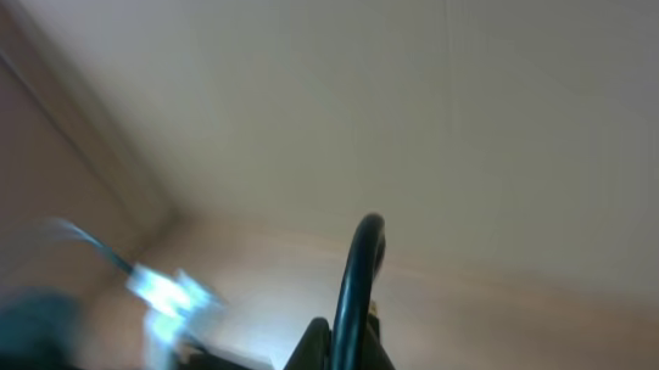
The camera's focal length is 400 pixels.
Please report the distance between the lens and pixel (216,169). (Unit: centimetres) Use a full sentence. Relative to the camera, pixel (216,169) sits at a depth of 89.2 centimetres.
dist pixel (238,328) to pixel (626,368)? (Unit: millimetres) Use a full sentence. The distance of pixel (238,328) from pixel (626,368) is about 653 millimetres.
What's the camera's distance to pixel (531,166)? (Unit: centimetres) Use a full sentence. The camera sees pixel (531,166) at a depth of 50.0 centimetres.
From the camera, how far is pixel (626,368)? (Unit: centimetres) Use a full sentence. Pixel (626,368) sits 53.9 centimetres from the camera.
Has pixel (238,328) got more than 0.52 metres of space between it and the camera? yes
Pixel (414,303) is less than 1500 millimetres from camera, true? yes
